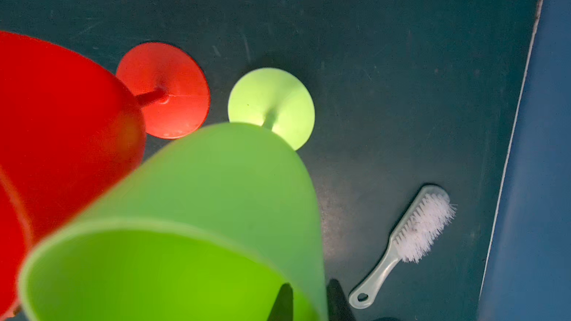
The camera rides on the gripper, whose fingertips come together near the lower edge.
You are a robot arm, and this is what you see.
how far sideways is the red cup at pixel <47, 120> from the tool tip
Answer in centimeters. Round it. 7 cm left.
